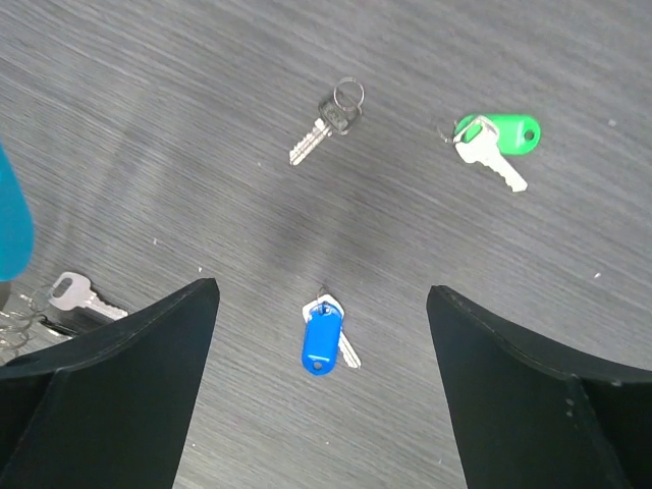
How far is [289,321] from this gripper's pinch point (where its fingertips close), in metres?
0.115

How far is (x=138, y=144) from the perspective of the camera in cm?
25.1

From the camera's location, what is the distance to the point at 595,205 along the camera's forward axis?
0.775ft

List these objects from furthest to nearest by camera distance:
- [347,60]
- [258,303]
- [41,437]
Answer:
1. [258,303]
2. [347,60]
3. [41,437]

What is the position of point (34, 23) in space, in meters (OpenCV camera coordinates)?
(-0.183, -0.137, 0.246)

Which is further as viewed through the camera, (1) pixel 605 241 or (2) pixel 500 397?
(1) pixel 605 241

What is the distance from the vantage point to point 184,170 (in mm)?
251

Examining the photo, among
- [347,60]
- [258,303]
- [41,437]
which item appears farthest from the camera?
[258,303]

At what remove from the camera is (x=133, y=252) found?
25.9 centimetres

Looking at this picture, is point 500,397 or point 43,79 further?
point 43,79

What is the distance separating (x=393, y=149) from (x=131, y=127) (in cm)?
16.4

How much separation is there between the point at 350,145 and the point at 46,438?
0.210 metres

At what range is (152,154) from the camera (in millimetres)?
251

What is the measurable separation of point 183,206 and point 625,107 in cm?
27.1

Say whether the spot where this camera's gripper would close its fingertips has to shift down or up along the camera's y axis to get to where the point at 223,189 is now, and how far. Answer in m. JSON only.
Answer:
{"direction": "up", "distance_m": 0.052}

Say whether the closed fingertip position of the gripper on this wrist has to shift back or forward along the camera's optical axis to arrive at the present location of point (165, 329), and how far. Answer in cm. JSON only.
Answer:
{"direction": "back", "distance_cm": 4.7}

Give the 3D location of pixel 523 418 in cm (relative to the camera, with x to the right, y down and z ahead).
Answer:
(3.8, 3.4, 7.7)

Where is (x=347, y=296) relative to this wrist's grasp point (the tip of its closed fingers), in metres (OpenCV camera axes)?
(0.016, 0.016, 0.104)

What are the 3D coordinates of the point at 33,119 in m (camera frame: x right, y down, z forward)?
(-0.189, -0.080, 0.253)

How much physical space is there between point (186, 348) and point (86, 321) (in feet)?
0.638

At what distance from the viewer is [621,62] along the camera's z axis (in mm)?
226

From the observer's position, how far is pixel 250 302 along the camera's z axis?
25.8 cm

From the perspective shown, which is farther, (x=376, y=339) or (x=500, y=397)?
(x=376, y=339)

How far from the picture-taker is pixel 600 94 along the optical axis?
22.9 cm

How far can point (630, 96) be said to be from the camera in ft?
0.747

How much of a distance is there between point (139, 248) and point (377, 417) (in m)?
0.192

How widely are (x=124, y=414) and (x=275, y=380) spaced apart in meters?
0.190
